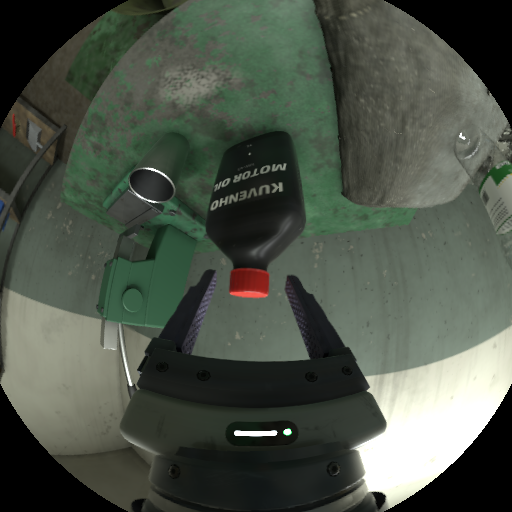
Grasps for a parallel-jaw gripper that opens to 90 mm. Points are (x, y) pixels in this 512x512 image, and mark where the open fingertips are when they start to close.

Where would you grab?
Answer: [[133, 160], [183, 184]]

